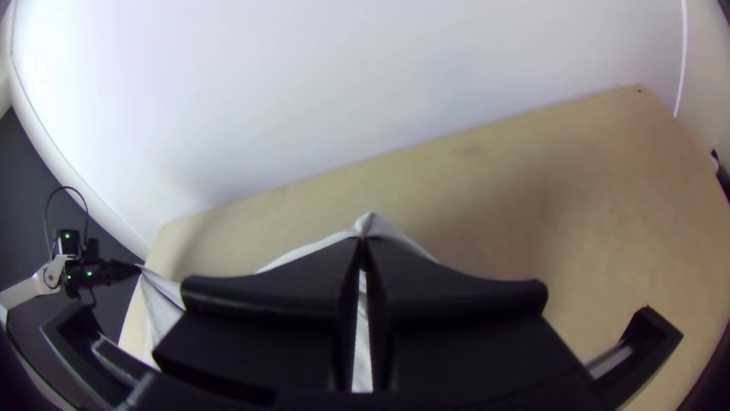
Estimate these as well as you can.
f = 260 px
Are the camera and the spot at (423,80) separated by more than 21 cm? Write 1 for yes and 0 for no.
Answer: 1
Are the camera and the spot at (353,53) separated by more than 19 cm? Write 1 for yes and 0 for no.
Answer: 1
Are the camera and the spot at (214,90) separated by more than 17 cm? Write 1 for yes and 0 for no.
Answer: 1
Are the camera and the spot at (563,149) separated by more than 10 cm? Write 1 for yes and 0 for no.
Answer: 1
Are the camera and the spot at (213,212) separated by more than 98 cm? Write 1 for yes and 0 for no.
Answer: 0
